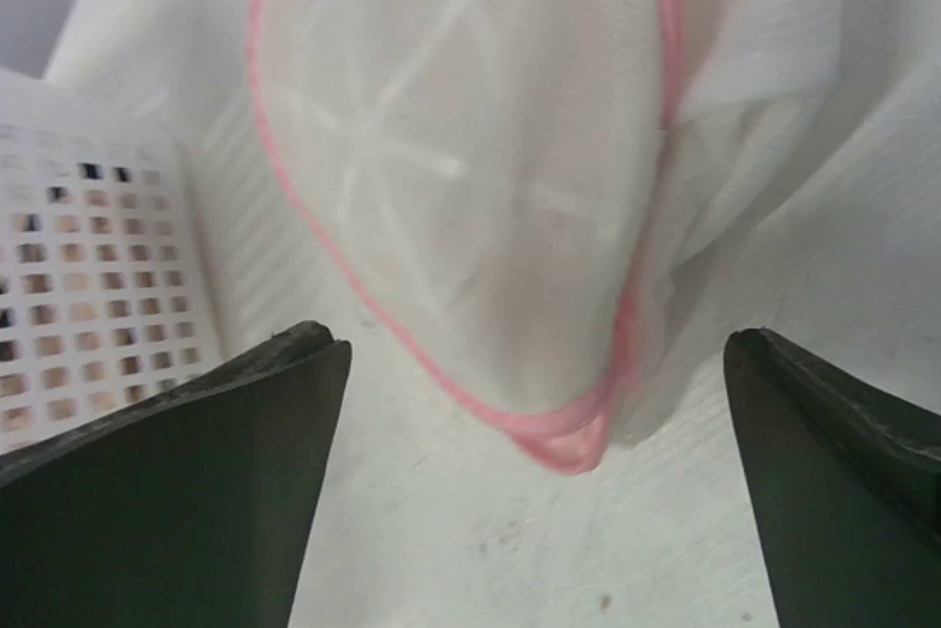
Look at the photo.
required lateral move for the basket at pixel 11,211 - Left.
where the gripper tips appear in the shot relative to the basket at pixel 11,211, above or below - Below.
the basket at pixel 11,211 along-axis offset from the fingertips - 0.077 m.
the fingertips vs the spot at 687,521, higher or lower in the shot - Higher.
